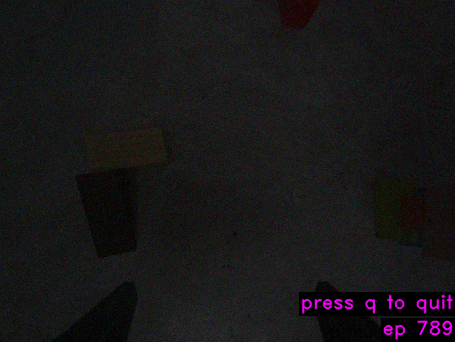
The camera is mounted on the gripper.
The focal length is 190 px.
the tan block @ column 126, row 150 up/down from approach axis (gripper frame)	up: 39 mm
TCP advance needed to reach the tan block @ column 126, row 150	92 mm
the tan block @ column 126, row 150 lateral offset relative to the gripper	left: 81 mm
